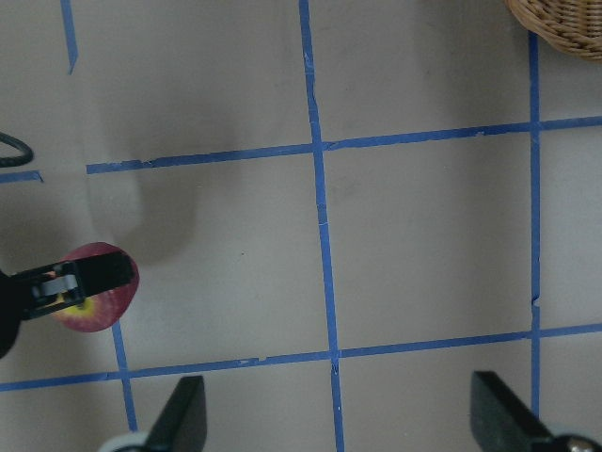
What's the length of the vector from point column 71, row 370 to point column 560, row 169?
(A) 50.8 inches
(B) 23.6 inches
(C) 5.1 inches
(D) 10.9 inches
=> B
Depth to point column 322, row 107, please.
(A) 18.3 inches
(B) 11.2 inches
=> A
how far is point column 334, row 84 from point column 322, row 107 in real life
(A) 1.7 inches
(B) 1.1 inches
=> B
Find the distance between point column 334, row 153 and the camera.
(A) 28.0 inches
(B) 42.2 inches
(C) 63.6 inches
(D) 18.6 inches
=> D
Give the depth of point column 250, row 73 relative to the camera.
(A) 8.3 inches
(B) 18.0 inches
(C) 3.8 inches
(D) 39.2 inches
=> B
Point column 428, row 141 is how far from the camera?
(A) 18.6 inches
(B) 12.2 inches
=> A
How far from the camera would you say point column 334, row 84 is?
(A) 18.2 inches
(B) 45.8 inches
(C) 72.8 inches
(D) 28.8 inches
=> A
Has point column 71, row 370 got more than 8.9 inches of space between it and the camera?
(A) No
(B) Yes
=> B
